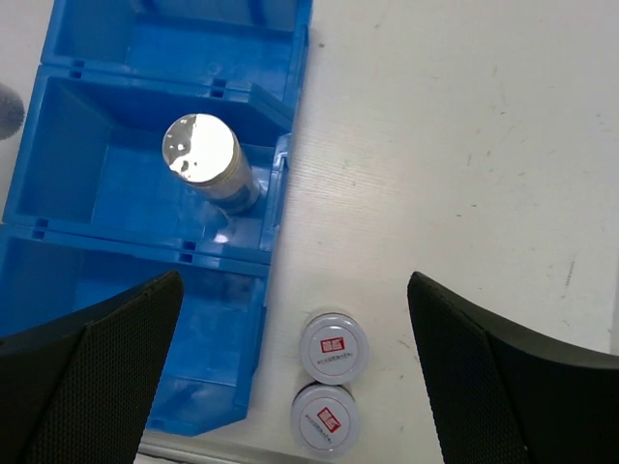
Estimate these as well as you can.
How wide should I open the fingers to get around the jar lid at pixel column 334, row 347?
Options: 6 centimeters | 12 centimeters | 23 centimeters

6 centimeters

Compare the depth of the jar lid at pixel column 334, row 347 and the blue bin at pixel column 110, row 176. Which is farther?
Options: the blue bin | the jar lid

the blue bin

